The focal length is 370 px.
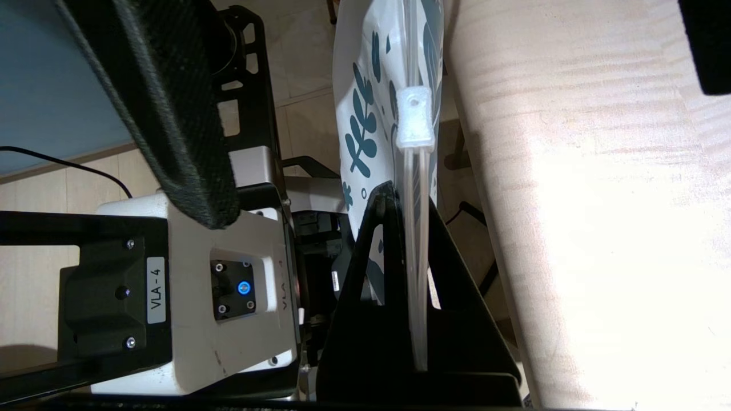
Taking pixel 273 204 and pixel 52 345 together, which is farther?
pixel 52 345

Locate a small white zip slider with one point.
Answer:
(414, 117)

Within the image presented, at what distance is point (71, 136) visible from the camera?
3.868ft

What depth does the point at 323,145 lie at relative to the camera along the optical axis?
3.929 ft

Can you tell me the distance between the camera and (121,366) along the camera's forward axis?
0.209m

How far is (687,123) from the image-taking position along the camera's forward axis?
9.70 inches

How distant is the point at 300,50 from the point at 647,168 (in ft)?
4.067

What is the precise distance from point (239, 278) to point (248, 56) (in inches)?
13.18

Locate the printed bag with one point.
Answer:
(366, 114)

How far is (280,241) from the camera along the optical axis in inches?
18.77

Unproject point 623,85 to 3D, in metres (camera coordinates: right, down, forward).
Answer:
(0.182, -0.083, 0.258)

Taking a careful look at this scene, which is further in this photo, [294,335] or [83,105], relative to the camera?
[83,105]

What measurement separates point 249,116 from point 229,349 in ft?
1.111

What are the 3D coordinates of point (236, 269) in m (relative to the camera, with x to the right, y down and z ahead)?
(-0.177, 0.089, 0.492)

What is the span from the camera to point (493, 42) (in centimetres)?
28.4

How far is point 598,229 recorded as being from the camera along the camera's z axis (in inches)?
9.62

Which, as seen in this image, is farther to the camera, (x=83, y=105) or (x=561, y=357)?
(x=83, y=105)

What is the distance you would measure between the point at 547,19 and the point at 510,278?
199mm

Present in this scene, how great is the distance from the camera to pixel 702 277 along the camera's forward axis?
0.748 feet
